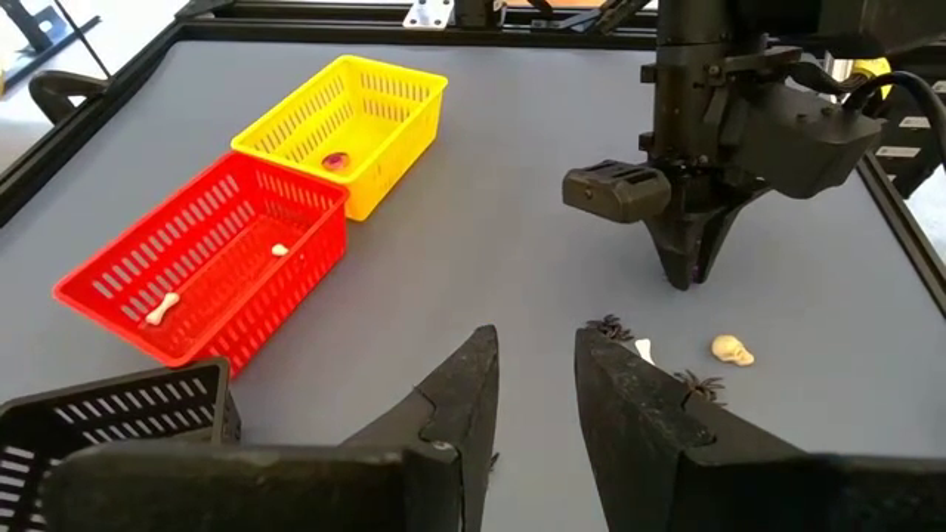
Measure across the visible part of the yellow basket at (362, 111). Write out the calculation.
True size ≈ 11.8 cm
Opposite edges: (305, 84), (405, 171)
Size in the image = √((405 - 305)² + (171 - 84)²) = 133 px
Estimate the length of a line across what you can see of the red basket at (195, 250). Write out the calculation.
True size ≈ 11.6 cm
Opposite edges: (159, 207), (284, 317)
Size in the image = √((284 - 159)² + (317 - 207)²) = 167 px
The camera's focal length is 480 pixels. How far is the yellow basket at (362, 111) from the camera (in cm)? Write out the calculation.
Distance = focal length · true size / size in the image = 480 · 11.8 / 133 = 42.6 cm
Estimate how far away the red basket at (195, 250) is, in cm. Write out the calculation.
Distance = focal length · true size / size in the image = 480 · 11.6 / 167 = 33.3 cm
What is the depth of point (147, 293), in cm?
32.8
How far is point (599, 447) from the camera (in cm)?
8.5
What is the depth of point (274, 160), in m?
0.346
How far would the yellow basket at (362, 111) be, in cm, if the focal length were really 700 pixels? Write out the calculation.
Distance = focal length · true size / size in the image = 700 · 11.8 / 133 = 62.1 cm
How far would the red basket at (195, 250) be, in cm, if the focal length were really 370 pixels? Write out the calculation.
Distance = focal length · true size / size in the image = 370 · 11.6 / 167 = 25.7 cm
